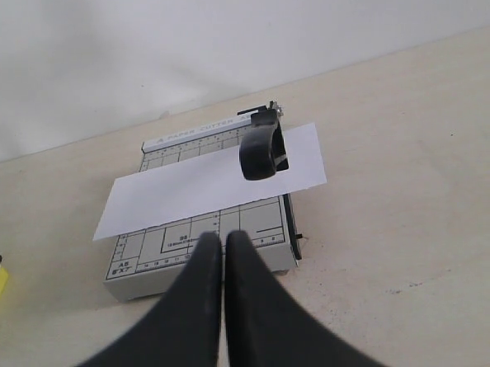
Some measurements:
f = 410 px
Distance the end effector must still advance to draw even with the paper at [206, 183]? 30 centimetres
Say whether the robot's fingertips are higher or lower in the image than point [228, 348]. Higher
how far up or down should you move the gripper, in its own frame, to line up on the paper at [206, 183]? Down by 12 centimetres
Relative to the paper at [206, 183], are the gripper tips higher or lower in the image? Lower
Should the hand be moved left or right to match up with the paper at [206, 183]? Left
